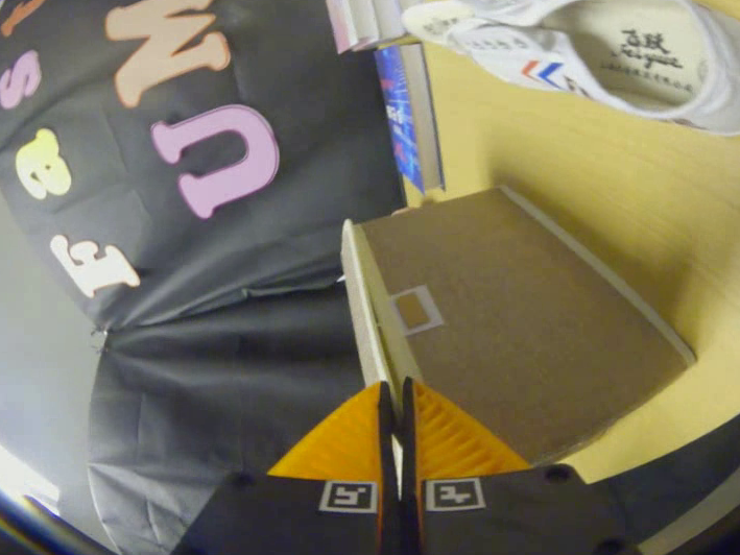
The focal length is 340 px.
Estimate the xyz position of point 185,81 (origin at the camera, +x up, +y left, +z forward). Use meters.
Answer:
(0.546, 0.484, 0.633)

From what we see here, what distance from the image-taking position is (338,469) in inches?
3.35

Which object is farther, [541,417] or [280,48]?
[280,48]

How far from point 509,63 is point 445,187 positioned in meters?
0.39

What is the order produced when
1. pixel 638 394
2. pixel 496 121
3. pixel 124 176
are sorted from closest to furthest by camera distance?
pixel 638 394, pixel 496 121, pixel 124 176

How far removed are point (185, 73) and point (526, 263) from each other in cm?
90.3

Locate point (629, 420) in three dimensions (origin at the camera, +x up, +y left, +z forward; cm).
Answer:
(-15.6, -22.8, 21.6)

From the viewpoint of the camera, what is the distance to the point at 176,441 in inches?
29.20

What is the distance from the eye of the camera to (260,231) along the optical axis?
96.4 centimetres

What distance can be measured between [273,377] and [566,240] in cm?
81.1

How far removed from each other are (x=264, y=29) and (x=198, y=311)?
974 mm

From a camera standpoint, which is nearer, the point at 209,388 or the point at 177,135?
the point at 177,135

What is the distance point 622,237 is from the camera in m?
0.20

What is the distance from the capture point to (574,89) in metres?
0.11

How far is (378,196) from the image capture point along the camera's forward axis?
3.125 feet

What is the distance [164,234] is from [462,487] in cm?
108.2

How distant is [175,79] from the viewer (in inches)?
24.39

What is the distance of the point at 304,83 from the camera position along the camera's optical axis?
2.329ft

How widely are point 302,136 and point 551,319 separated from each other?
816 millimetres

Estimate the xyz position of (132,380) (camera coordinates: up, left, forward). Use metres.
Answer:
(-0.399, 0.790, 0.881)

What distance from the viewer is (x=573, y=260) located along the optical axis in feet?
0.72

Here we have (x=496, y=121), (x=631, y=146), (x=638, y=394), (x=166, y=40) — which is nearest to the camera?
(x=638, y=394)
